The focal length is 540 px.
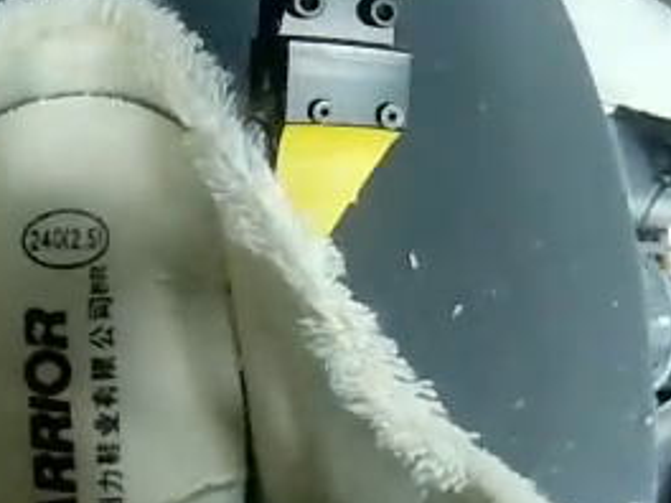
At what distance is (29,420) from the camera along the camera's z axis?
0.269 feet

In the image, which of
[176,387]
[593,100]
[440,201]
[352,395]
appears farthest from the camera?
[593,100]

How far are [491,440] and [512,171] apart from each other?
3.40 inches

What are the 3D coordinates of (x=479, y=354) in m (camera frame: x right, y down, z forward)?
(0.043, 0.028, 0.153)

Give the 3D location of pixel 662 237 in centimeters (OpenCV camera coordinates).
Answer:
(63.3, -6.8, 90.6)

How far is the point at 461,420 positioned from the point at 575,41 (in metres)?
0.175

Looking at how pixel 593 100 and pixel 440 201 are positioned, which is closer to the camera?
pixel 440 201

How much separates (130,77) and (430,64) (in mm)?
107

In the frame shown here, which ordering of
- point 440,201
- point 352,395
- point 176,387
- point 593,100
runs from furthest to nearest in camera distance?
point 593,100 > point 440,201 > point 176,387 > point 352,395

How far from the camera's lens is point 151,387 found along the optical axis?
9.2cm

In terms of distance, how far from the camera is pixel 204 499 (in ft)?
0.297

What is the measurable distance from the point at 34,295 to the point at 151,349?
24mm

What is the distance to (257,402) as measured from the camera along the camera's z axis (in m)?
0.092

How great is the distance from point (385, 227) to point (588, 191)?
9.6cm

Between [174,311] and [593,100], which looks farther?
[593,100]

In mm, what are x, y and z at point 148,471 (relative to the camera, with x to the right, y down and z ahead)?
(-34, 40, 88)

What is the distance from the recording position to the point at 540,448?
0.519ft

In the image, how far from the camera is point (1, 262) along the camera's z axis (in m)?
0.084

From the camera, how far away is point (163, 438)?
9.1 centimetres

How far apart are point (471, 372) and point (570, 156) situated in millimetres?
97

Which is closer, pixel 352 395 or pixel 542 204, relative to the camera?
pixel 352 395

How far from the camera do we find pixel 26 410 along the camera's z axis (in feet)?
0.270

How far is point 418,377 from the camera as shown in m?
0.143
